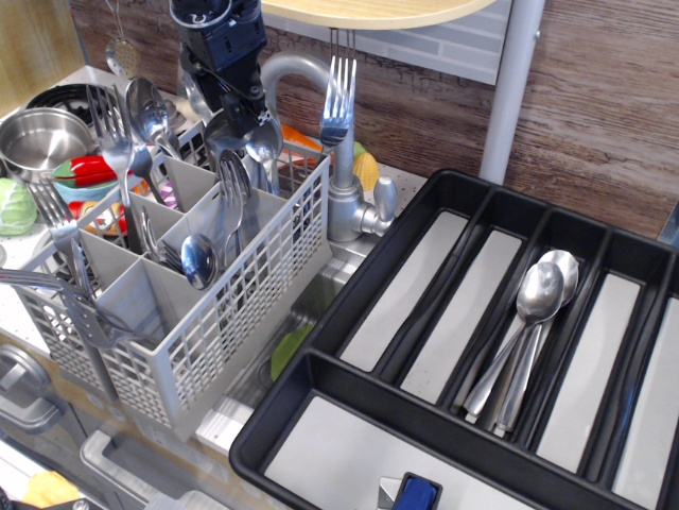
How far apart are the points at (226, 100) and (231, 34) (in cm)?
4.7
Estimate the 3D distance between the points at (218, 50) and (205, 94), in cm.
7.7
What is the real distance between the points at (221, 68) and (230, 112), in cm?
3.2
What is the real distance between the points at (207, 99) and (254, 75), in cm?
8.2
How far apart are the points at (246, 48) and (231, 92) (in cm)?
3.3
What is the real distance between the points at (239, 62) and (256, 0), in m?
0.045
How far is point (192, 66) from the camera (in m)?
0.482
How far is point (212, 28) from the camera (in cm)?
41.6
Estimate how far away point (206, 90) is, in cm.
51.0
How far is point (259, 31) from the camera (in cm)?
45.3
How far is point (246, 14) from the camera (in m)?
0.434
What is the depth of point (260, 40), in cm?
46.1
